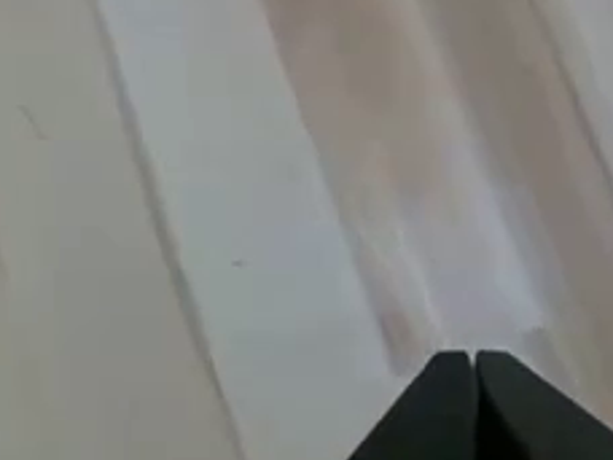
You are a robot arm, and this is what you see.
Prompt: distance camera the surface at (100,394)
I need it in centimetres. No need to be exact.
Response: 23 cm

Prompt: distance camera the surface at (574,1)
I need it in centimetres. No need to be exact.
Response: 26 cm

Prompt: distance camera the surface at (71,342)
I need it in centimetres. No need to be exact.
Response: 23 cm

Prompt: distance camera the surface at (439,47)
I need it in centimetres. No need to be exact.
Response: 25 cm

